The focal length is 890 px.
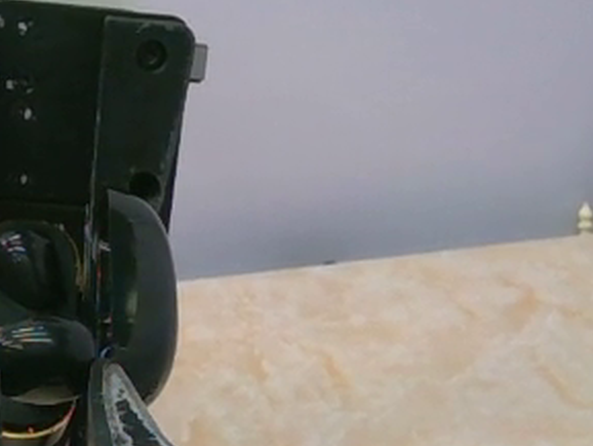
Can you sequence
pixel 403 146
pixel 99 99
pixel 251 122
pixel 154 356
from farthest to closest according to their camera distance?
pixel 403 146 > pixel 251 122 > pixel 99 99 > pixel 154 356

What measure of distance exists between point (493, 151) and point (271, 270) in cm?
22.6

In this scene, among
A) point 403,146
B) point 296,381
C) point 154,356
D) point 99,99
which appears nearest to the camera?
point 154,356

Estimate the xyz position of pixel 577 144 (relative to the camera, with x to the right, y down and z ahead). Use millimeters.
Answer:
(248, -70, 901)

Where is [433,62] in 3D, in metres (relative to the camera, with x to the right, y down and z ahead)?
(0.112, -0.137, 0.821)

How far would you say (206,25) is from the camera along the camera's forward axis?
74.5cm

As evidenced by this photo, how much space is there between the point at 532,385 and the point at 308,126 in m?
0.29

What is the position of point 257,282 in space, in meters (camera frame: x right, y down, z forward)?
(-0.035, 0.050, 0.765)

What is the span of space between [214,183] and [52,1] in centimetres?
58.3

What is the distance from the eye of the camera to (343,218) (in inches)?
34.04

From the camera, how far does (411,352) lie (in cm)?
68.5

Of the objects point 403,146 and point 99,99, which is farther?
point 403,146

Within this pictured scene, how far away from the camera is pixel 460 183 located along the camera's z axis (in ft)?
2.90

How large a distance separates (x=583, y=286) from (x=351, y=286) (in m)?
0.18

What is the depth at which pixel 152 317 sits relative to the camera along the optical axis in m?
0.16

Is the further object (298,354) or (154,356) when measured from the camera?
(298,354)

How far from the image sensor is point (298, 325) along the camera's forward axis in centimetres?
70.7

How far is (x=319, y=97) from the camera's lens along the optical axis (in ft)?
2.63

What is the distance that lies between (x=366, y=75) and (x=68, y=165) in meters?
0.60

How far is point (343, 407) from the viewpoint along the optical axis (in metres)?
0.62

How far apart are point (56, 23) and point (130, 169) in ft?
0.14

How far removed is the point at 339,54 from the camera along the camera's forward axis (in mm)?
792

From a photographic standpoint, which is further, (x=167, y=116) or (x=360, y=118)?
(x=360, y=118)
